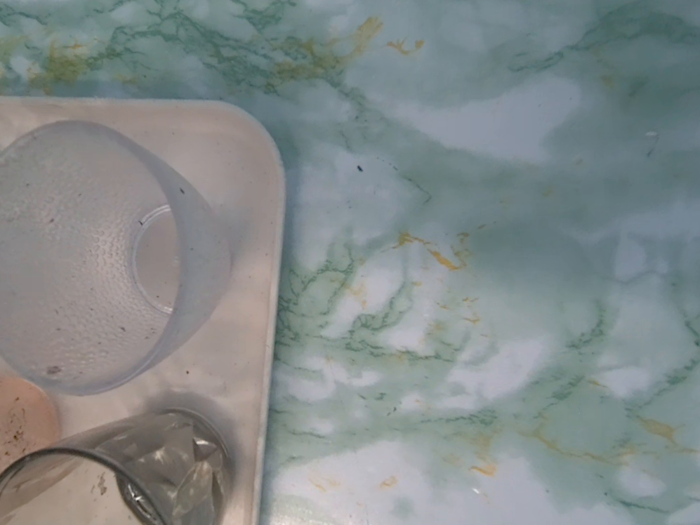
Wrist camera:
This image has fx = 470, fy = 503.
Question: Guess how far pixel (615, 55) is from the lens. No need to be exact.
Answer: 199 mm.

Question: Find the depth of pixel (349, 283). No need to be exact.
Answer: 202 mm.

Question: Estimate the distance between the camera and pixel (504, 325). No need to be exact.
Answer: 199 mm.

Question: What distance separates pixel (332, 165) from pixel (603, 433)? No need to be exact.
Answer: 142 mm.

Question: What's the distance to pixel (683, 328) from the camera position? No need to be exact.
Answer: 197 mm.

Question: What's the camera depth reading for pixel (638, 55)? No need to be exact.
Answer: 199 mm.

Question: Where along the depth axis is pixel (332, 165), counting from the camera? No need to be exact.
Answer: 203 mm.

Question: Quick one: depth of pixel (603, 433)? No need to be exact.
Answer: 197 mm.

